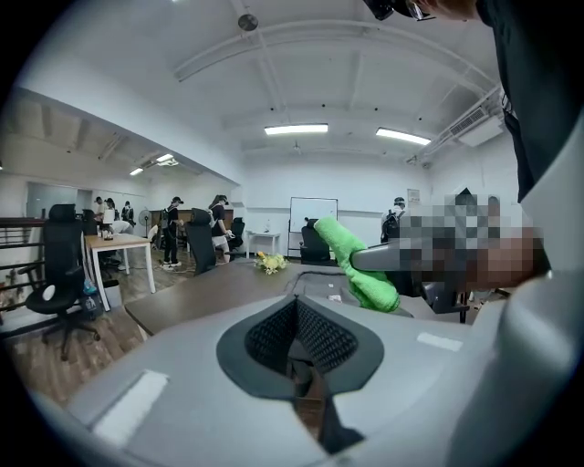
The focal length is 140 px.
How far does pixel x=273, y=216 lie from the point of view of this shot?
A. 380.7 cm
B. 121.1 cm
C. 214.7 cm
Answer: A
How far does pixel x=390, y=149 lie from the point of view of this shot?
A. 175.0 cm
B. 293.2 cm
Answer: B
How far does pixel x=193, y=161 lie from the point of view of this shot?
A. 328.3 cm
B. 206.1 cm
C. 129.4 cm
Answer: B
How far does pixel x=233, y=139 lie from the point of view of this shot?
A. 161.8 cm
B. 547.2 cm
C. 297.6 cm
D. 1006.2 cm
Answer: C
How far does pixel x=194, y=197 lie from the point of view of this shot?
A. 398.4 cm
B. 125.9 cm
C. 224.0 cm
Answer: A
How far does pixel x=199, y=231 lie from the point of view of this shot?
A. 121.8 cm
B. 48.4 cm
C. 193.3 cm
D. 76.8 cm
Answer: A
